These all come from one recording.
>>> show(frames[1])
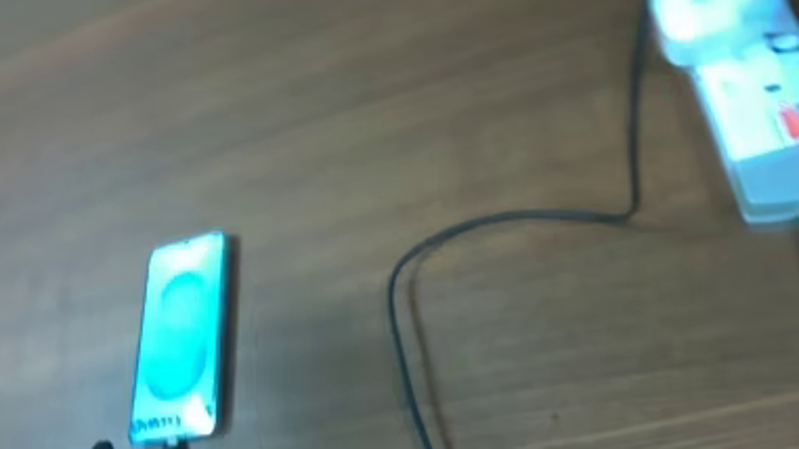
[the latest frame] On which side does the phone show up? left
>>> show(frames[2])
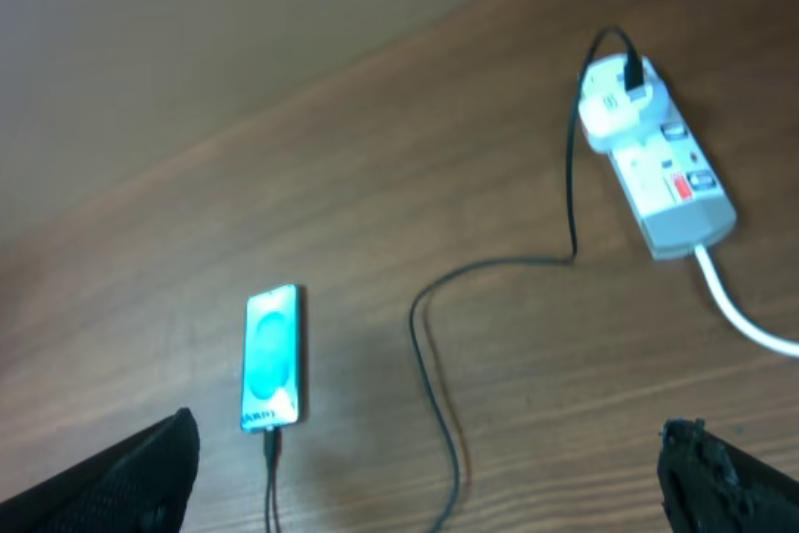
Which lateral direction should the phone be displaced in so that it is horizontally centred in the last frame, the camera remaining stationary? right
